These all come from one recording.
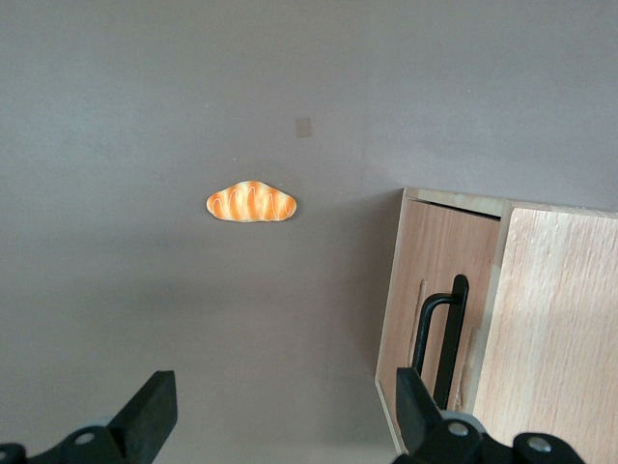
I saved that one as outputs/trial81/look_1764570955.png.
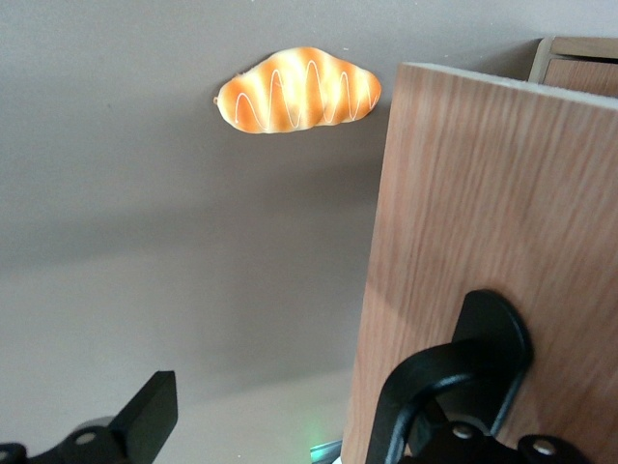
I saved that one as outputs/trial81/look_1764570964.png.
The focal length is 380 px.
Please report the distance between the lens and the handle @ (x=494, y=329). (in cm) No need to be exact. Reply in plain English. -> Looks like 13 centimeters.
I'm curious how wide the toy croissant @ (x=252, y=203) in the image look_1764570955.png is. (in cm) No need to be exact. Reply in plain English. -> Around 6 centimeters across.
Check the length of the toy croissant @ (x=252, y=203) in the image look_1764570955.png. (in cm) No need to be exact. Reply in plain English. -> Roughly 14 centimeters.
